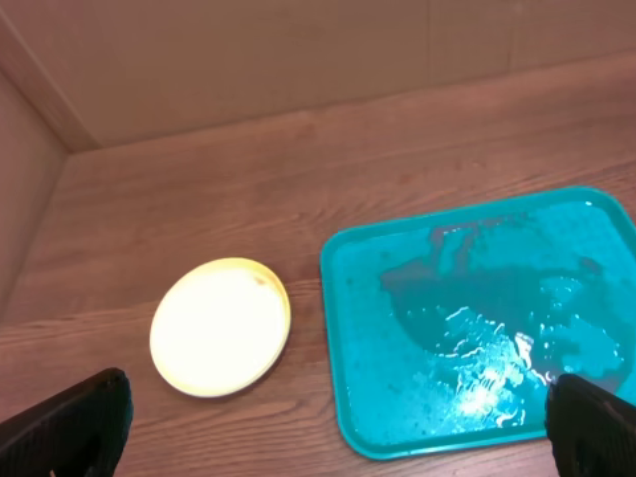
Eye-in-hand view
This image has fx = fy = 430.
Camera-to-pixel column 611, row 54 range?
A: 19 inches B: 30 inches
B
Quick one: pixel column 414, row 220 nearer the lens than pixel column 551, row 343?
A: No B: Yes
A
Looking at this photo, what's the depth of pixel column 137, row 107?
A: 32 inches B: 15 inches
A
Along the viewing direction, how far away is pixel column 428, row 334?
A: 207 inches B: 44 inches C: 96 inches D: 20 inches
D
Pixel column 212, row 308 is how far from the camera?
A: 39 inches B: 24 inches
B
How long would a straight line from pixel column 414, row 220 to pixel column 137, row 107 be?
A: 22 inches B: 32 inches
A
